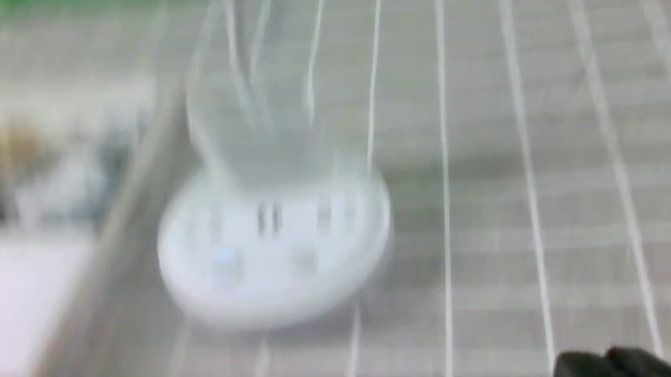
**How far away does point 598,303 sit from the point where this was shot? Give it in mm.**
Looks like 351 mm.

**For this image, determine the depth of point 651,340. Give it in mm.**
Its depth is about 337 mm.

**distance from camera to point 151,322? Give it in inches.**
It's roughly 14.8 in from the lens.

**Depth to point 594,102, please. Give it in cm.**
42.7 cm, roughly.

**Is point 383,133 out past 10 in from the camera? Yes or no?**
Yes.

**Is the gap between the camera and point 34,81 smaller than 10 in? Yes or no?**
No.

